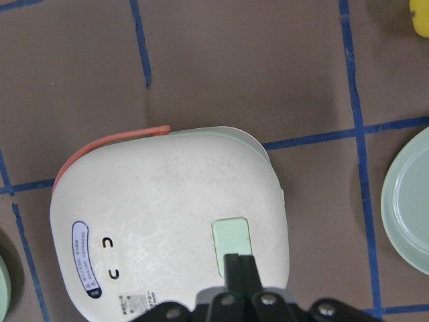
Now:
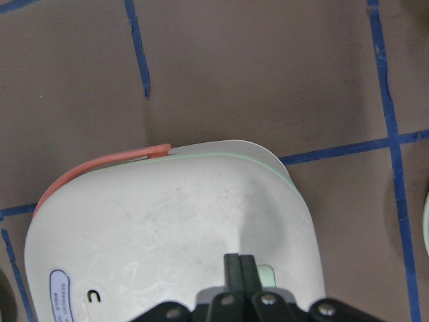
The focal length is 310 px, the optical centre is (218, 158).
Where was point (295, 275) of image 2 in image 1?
[264, 226]
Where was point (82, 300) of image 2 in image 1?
[97, 245]
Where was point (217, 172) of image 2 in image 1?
[207, 145]
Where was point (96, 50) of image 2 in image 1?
[103, 44]
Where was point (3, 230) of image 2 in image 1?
[14, 204]
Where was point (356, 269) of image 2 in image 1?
[326, 241]
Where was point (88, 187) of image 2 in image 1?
[105, 156]
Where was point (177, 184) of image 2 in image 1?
[175, 155]
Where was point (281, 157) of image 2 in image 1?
[263, 143]
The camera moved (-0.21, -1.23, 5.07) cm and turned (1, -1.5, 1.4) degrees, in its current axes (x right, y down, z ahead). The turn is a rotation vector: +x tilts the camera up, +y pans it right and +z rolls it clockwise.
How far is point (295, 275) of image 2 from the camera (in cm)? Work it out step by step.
In image 1: (264, 226)
Lens distortion: small
Corrected for the turn = (264, 226) rotated by (-1, 1.5, -1.4) degrees = (274, 231)
Parallax in y = 231 - 275 = -44 px
Pixels from centre = 231 - 158 = 73 px
Depth = (focal length * move down - pixels from centre * move ahead) / parallax = (310 * (-1.23) - 73 * 5.07) / (-44) = (-381.3 - 370.11) / (-44) = -751.41 / (-44) = 17.1 cm
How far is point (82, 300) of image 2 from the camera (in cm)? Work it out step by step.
In image 1: (97, 245)
Lens distortion: small
Corrected for the turn = (97, 245) rotated by (-1, 1.5, -1.4) degrees = (108, 253)
Parallax in y = 253 - 300 = -47 px
Pixels from centre = 253 - 158 = 95 px
Depth = (focal length * move down - pixels from centre * move ahead) / parallax = (310 * (-1.23) - 95 * 5.07) / (-47) = (-381.3 - 481.65) / (-47) = -862.95 / (-47) = 18.4 cm
